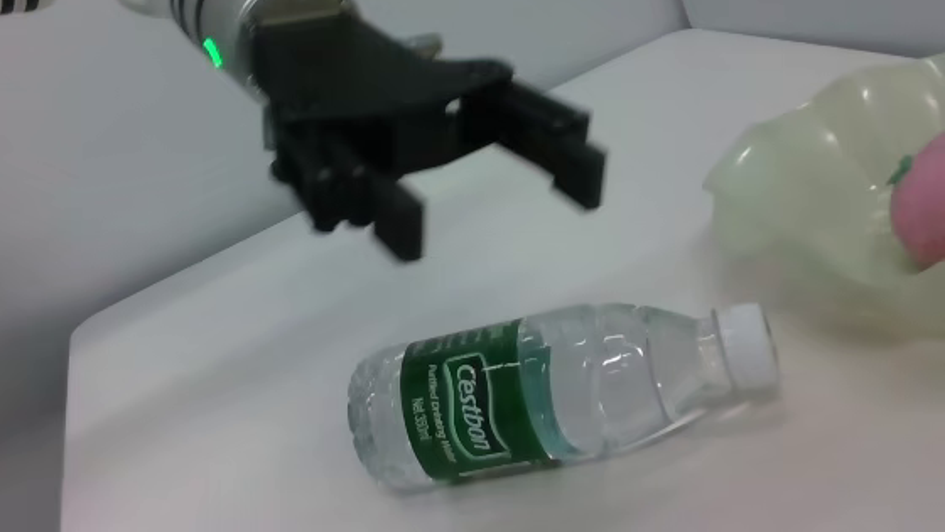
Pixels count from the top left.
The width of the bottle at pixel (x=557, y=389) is 6.2 cm.
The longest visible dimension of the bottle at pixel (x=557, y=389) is 17.9 cm.
